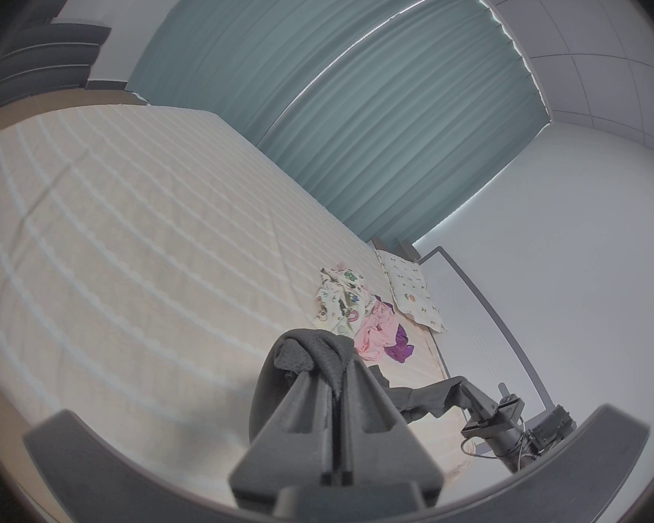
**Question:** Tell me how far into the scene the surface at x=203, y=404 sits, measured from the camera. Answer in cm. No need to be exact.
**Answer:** The depth is 21cm.

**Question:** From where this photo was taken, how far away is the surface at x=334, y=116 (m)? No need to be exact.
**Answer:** 1.28m.

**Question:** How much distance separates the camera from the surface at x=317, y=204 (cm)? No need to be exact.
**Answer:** It's about 130cm away.

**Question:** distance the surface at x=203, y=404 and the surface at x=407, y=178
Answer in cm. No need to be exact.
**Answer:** Around 186cm, point to point.

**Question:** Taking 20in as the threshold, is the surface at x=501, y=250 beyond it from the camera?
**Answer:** yes

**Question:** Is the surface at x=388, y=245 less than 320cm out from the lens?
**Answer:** yes

